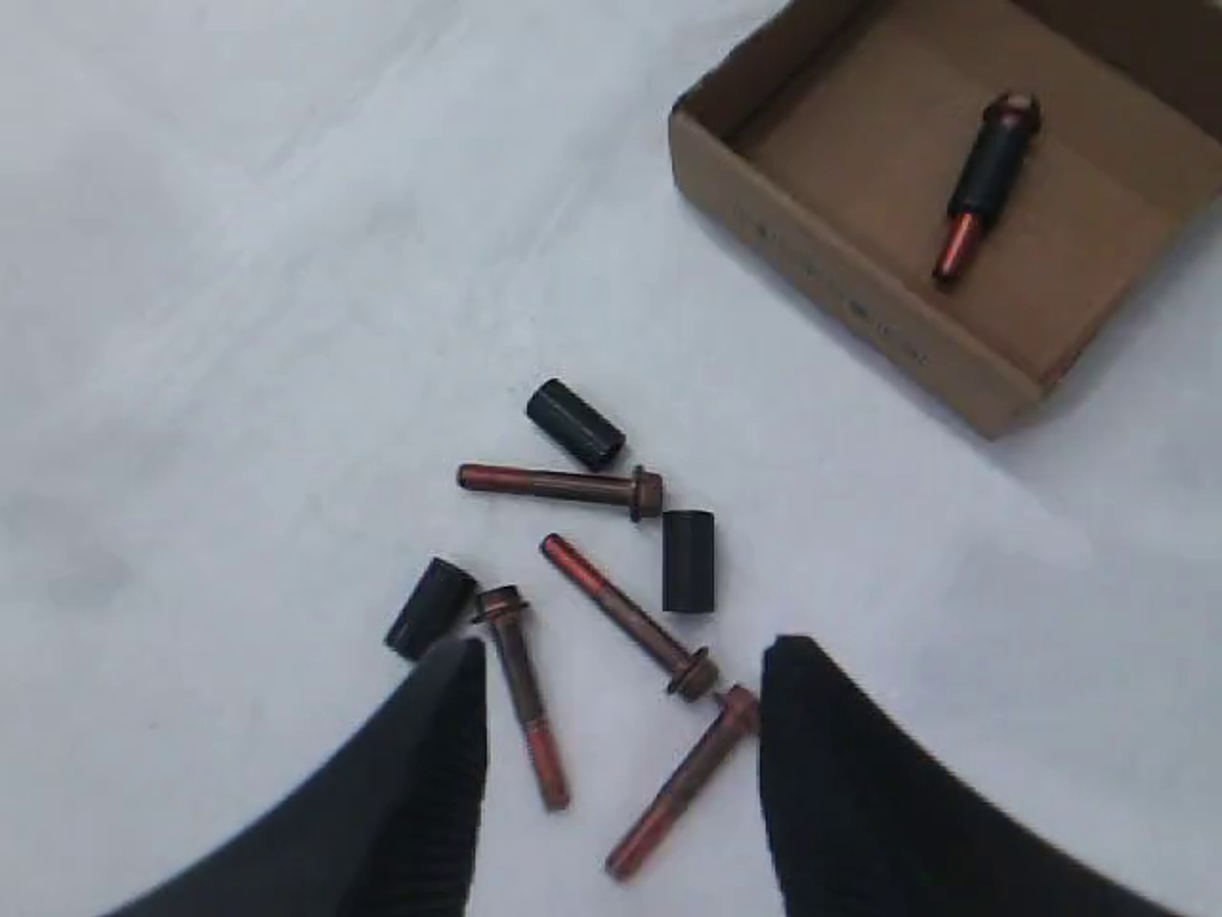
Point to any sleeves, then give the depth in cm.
<688, 558>, 31.3 cm
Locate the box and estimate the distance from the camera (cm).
<860, 316>, 32.7 cm
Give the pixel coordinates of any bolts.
<558, 488>
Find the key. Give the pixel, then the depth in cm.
not found
